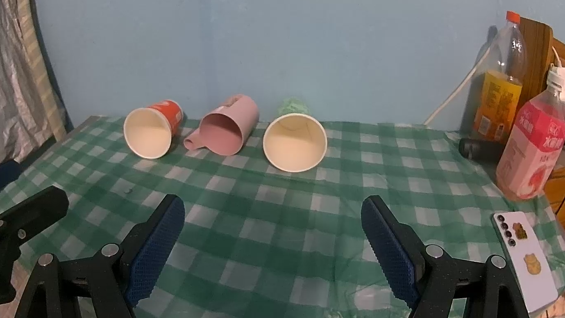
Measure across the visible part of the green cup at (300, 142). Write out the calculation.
True span ≈ 8.8 cm
Endpoints: (262, 142), (327, 142)
Span in pixels = 327 − 262 = 65 px
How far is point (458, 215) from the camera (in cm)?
25.1
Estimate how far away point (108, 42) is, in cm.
44.7
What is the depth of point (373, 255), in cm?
22.4
